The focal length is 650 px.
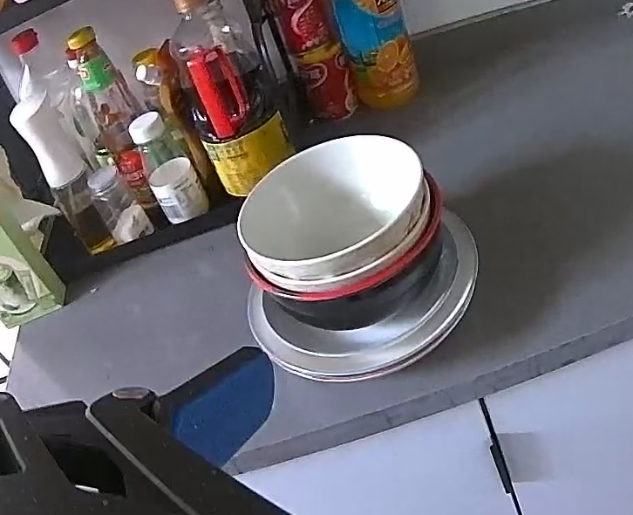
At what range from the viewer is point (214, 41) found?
0.650m

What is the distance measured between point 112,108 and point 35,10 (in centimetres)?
15.2

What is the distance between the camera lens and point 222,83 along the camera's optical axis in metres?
0.664

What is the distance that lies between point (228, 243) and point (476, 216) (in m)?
0.281

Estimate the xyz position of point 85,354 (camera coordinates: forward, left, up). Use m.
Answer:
(0.685, 0.260, -0.109)

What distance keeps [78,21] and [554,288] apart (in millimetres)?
670

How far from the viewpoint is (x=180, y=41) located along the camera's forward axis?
0.639 m

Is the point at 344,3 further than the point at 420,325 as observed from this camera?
Yes

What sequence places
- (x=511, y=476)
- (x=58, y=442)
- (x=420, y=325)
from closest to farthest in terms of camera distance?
(x=58, y=442) < (x=420, y=325) < (x=511, y=476)

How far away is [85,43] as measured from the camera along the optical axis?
668 mm

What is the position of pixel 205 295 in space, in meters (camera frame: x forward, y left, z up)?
(0.683, 0.119, -0.041)

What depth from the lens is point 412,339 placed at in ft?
1.617

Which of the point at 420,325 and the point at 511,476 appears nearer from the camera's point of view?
the point at 420,325

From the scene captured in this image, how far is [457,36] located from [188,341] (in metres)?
0.542

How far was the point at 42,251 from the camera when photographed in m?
0.826

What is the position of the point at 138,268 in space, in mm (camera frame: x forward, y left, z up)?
(759, 216, -16)

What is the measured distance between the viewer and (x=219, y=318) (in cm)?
65.0

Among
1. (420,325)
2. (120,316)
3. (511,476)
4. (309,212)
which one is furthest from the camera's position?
(120,316)

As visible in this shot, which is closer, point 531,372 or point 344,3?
point 531,372

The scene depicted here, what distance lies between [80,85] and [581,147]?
60.1 cm

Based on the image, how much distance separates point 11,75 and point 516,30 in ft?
2.373

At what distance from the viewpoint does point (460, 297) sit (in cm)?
50.0

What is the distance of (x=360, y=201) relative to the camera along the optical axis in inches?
22.52
